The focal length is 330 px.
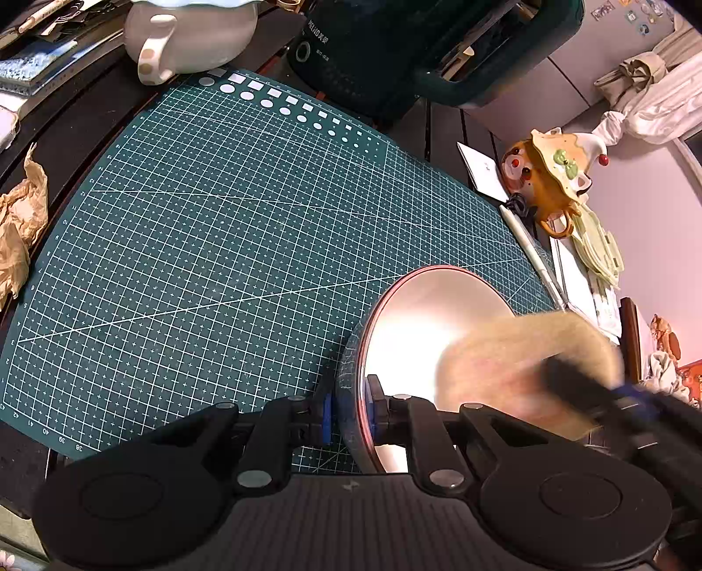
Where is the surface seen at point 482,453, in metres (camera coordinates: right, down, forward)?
(0.032, 0.036, 0.070)

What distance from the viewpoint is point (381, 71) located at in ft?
0.742

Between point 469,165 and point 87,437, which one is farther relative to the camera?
point 469,165

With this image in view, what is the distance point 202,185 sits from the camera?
168mm

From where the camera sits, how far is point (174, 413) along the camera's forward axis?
5.04 inches

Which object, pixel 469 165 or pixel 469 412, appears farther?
pixel 469 165

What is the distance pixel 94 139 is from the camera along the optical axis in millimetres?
138

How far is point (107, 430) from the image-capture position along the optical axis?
109mm

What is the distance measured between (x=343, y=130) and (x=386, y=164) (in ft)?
0.151

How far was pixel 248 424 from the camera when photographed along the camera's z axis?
8.4 centimetres

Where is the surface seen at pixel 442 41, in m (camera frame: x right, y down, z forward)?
(0.072, -0.212, 0.191)

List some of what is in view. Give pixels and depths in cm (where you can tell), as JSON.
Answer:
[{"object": "white ceramic teapot", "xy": [189, 39]}, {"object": "dark green gridded cutting mat", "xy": [228, 229], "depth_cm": 16.8}, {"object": "orange clown-shaped figurine", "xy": [553, 180], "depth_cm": 29.7}, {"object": "sponge", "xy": [521, 364]}]

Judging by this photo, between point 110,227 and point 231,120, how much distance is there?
0.114 meters

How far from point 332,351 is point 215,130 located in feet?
0.536

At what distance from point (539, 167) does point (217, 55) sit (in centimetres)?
33.8

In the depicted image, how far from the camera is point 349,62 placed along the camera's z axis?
0.727 ft

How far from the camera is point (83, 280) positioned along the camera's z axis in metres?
0.120

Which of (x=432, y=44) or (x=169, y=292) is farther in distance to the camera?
(x=432, y=44)
